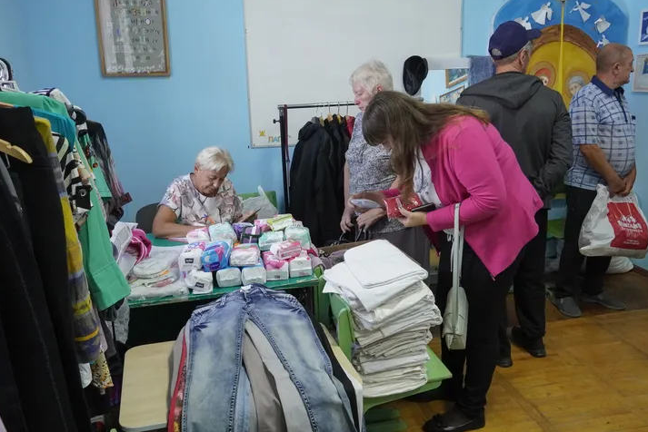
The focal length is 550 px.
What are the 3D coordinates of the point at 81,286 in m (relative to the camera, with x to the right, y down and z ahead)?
(-0.53, 0.15, 1.21)

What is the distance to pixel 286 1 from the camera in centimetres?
365

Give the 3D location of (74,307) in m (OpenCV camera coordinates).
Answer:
(-0.54, 0.20, 1.21)

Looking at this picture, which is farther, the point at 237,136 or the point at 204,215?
the point at 237,136

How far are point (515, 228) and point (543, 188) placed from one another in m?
0.68

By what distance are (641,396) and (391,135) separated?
1.79 m

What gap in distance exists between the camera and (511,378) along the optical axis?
2.73 meters

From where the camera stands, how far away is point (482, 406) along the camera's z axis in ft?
7.68

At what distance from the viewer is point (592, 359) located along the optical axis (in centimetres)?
289

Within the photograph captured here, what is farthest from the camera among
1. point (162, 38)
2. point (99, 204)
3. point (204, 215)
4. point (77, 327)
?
point (162, 38)

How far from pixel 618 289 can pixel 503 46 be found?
7.30 feet

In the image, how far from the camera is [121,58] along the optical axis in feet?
11.5

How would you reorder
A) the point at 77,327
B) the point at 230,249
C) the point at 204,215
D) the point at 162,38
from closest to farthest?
the point at 77,327, the point at 230,249, the point at 204,215, the point at 162,38

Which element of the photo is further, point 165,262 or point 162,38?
point 162,38

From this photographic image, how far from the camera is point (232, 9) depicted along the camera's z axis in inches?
142

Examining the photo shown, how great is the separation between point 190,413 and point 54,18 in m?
2.86

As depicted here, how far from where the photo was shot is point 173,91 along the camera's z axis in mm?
3624

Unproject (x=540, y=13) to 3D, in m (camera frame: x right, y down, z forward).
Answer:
(1.54, -1.45, 3.97)

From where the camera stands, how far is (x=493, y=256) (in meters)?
2.08

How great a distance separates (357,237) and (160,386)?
4.45 feet

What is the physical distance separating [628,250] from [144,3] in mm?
3305

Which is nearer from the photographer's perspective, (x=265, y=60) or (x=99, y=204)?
(x=99, y=204)

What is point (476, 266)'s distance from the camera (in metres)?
2.12
